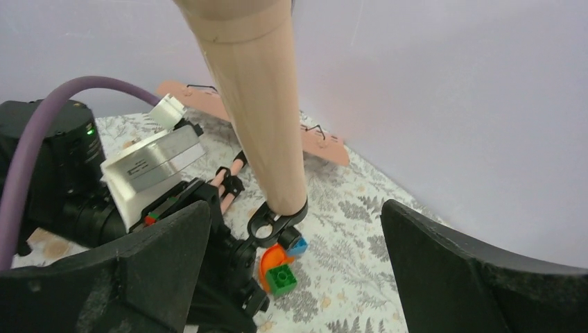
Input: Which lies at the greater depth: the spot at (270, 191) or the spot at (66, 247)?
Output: The spot at (66, 247), by depth.
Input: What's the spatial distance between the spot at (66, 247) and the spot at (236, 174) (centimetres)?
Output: Around 27.0 cm, point to point.
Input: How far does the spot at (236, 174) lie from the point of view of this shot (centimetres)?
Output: 55.7 cm.
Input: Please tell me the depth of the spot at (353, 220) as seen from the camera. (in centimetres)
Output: The camera is 58.8 cm from the spot at (353, 220).
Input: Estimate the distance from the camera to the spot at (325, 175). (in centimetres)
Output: It's 68.1 cm away.
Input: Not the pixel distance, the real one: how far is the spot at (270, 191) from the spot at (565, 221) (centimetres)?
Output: Somewhere around 58.8 cm.
